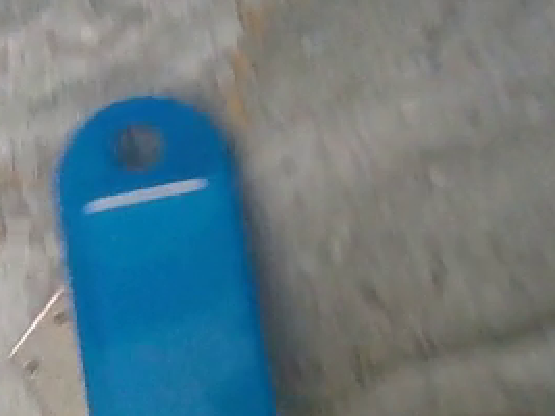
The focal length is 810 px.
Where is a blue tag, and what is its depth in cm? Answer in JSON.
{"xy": [163, 298], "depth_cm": 9.5}
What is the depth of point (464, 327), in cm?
9.0
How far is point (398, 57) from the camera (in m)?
0.088
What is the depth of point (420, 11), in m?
0.086
